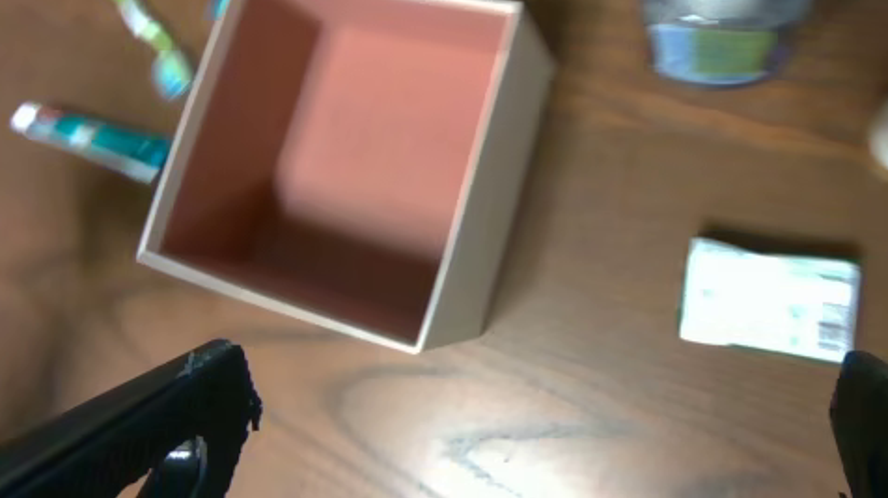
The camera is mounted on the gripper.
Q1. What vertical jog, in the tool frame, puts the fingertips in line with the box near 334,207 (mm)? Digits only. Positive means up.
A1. -130

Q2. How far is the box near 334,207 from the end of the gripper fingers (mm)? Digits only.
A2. 367

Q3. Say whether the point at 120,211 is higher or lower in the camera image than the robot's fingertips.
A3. higher

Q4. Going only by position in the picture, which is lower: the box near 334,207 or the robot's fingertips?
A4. the robot's fingertips

